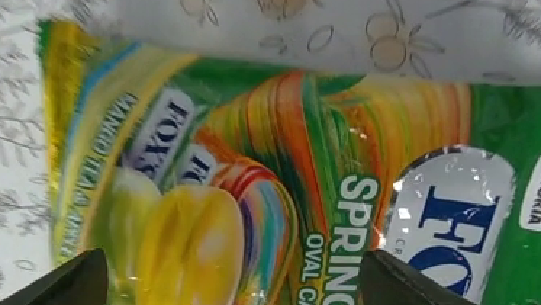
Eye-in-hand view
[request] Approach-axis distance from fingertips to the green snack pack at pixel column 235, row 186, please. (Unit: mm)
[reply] 24 mm
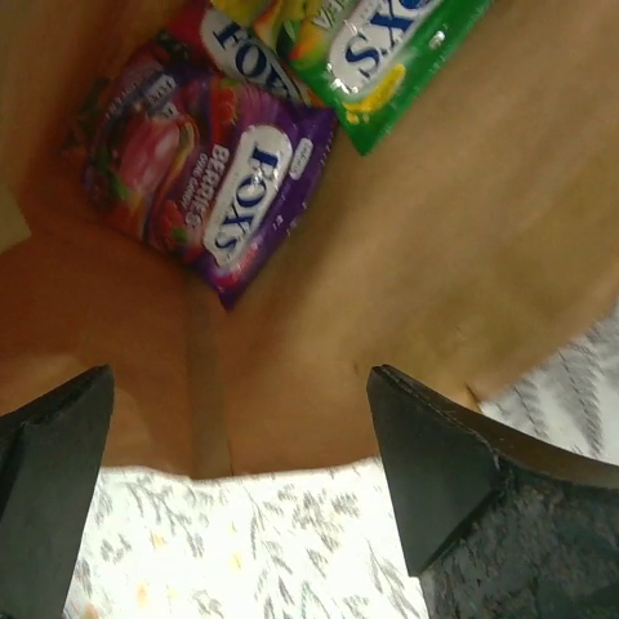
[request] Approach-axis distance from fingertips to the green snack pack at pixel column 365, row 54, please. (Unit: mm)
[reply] 197 mm
